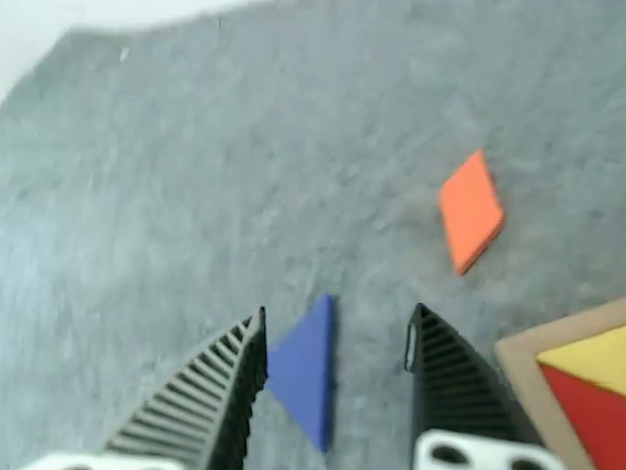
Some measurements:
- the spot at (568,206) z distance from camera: 214 millimetres
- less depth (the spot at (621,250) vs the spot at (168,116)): the spot at (621,250)
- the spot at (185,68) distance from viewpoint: 385 millimetres
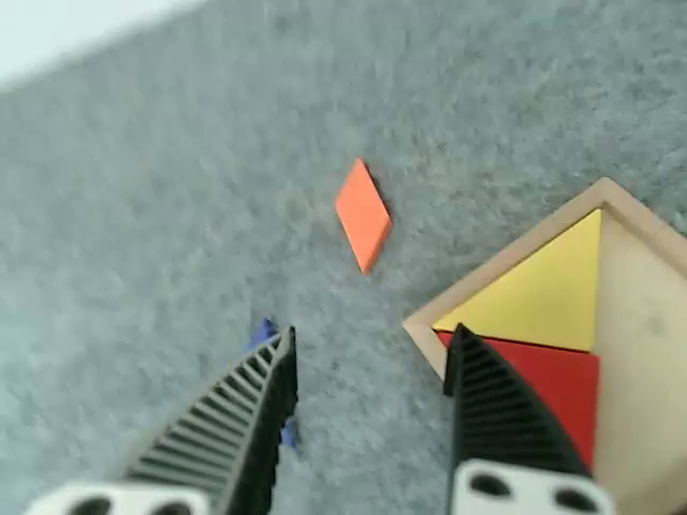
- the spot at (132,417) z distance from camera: 274 millimetres
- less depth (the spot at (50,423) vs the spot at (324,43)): the spot at (50,423)
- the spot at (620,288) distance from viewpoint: 219 millimetres
